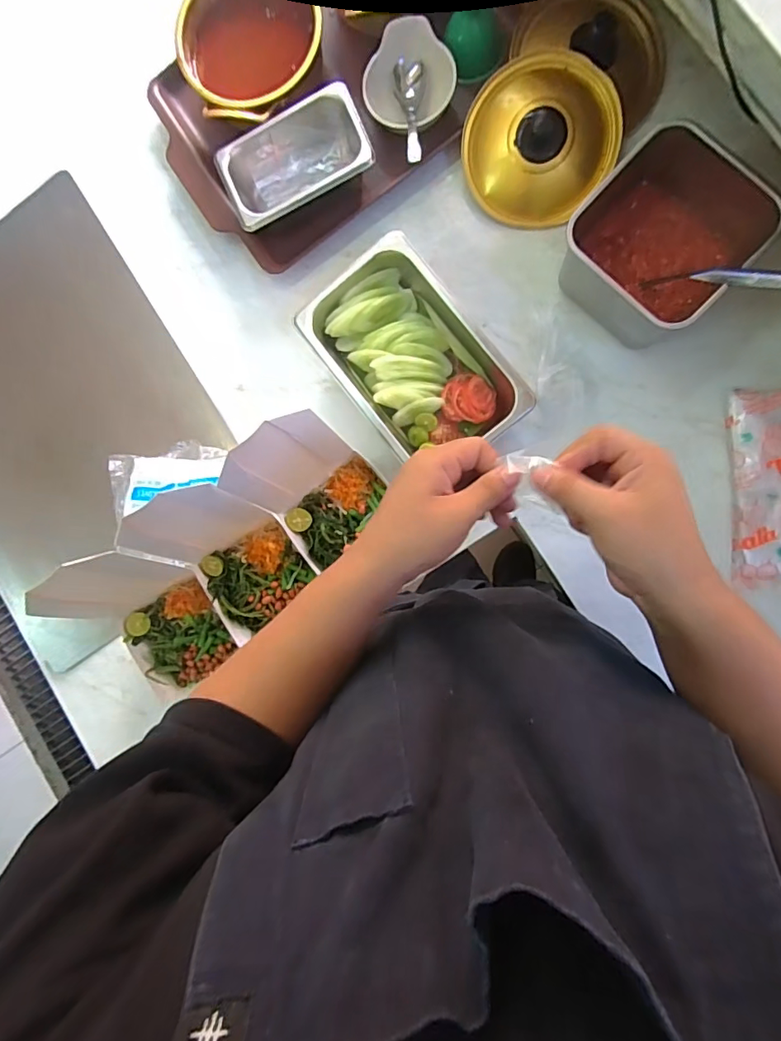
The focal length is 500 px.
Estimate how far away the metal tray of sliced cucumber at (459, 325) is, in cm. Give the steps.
Edge pixels: (354, 260), (499, 437)
Real span: about 27.1 cm
Span in the image = sqrt((499 - 354)^2 + (437 - 260)^2) = 229 px
Distance = focal length * real span / span in the image = 500 * 27.1 / 229 = 59.2 cm
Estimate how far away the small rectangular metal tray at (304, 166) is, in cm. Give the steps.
Edge pixels: (227, 194), (361, 119)
Real span: about 18.9 cm
Span in the image = sqrt((361 - 227)^2 + (194 - 119)^2) = 154 px
Distance = focal length * real span / span in the image = 500 * 18.9 / 154 = 61.4 cm
